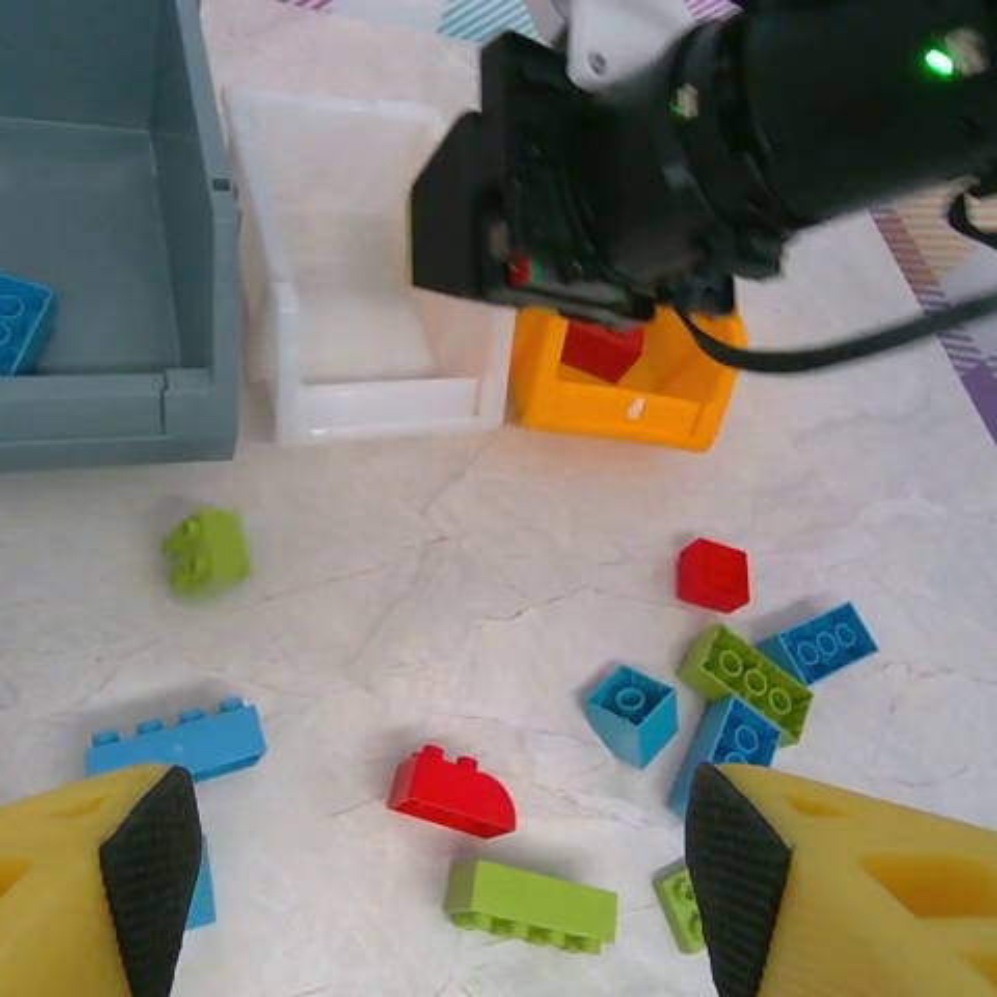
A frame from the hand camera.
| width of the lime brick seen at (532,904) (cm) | 2.6 |
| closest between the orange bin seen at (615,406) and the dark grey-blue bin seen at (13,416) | dark grey-blue bin |
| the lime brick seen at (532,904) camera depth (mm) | 321 |
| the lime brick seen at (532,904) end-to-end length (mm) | 70 |
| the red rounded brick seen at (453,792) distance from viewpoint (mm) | 333 |
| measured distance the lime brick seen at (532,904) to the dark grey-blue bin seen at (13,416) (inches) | 11.1 |
